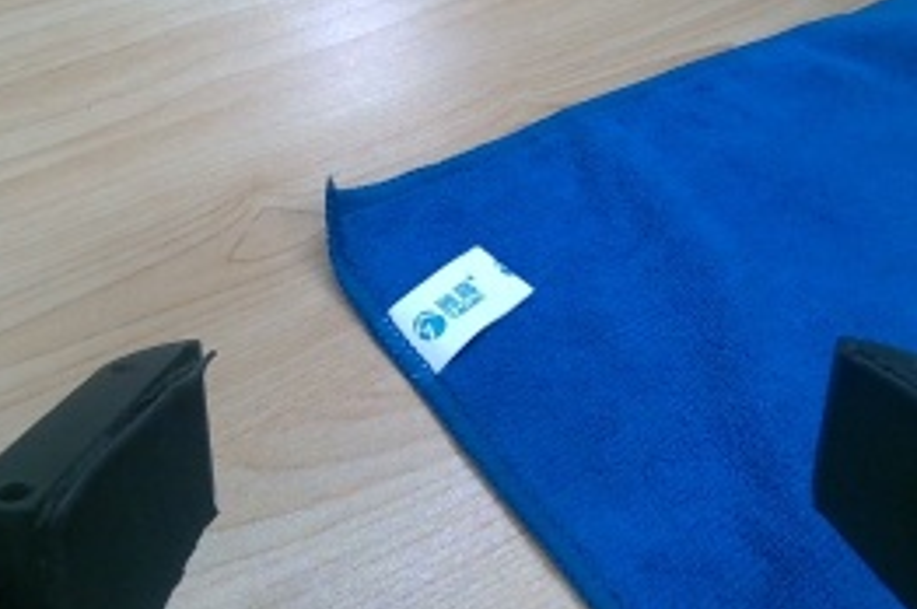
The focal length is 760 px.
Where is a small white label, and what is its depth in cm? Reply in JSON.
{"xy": [460, 302], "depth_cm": 19.4}
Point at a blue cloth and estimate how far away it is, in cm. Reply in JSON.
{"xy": [866, 180], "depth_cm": 24.6}
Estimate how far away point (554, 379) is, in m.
0.186
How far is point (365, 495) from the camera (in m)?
0.165
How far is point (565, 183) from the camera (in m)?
0.224
